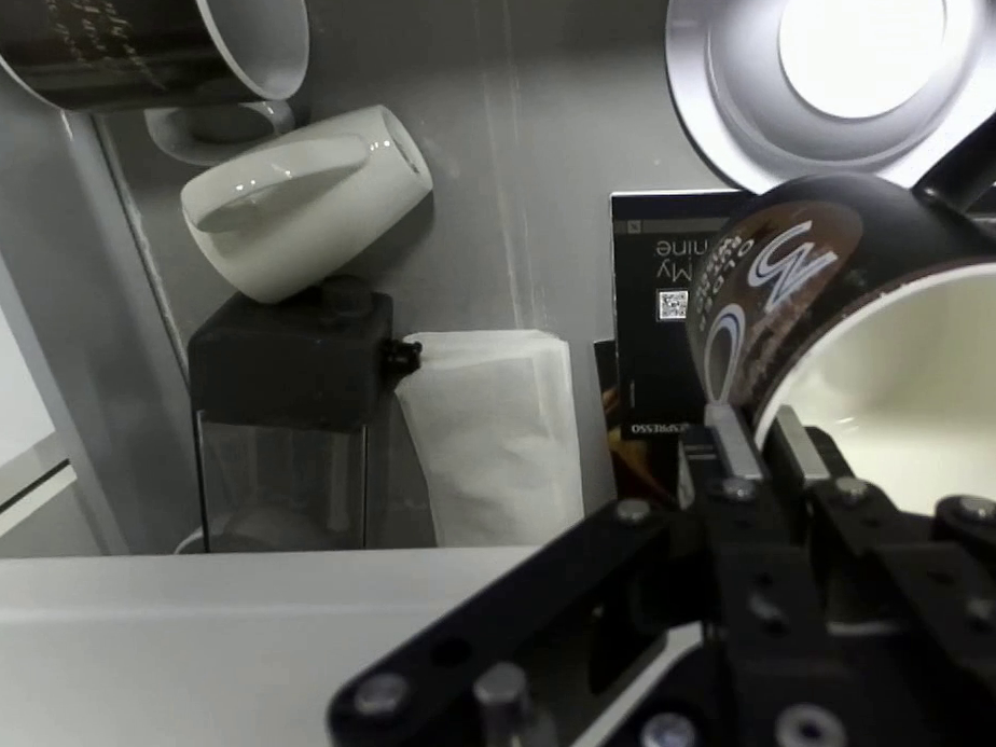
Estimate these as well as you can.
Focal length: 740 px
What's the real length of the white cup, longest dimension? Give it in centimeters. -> 11.2
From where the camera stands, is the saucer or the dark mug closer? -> dark mug
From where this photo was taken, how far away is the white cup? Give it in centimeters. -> 34.2
